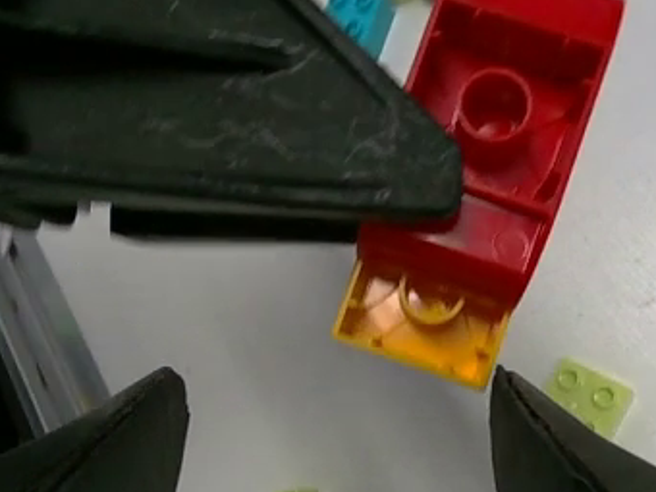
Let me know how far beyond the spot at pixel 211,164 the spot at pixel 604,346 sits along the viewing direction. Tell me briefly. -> 0.201 m.
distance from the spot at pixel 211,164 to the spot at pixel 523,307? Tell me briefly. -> I get 0.250 m.
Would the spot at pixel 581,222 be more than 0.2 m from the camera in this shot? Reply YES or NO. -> YES
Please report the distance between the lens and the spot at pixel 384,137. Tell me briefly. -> 0.124 m.
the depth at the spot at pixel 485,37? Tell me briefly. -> 0.137 m, roughly.
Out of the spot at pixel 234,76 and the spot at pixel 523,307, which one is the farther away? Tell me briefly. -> The spot at pixel 523,307.
